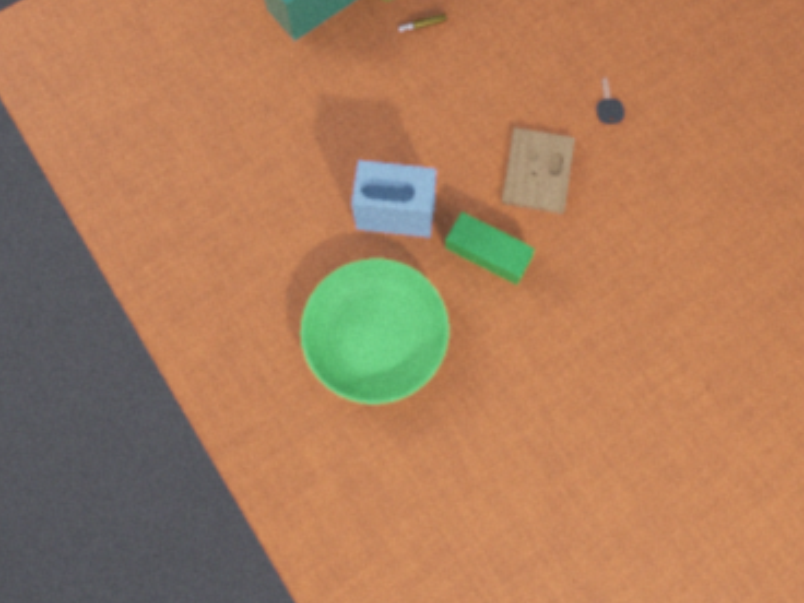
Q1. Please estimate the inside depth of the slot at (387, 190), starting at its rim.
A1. 2.0cm

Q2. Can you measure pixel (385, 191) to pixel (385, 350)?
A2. 14.1cm

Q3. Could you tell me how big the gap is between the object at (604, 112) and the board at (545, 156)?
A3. 3.4cm

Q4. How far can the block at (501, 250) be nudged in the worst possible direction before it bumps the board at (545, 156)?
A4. 3.4cm

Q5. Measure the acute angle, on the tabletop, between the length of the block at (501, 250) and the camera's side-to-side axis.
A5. 29°

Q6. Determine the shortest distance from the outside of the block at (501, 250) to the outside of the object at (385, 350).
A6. 3.9cm

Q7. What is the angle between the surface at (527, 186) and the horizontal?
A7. 1°

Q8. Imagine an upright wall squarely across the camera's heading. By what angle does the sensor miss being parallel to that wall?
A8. 75°

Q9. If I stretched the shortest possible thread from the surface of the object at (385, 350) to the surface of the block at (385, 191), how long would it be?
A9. 3.5cm

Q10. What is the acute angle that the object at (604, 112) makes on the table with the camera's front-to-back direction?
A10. 1°

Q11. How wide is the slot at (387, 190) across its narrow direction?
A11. 2.0cm

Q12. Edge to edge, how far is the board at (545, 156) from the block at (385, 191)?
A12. 6.3cm

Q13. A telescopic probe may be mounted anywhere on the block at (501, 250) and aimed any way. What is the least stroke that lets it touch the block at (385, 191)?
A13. 1.8cm

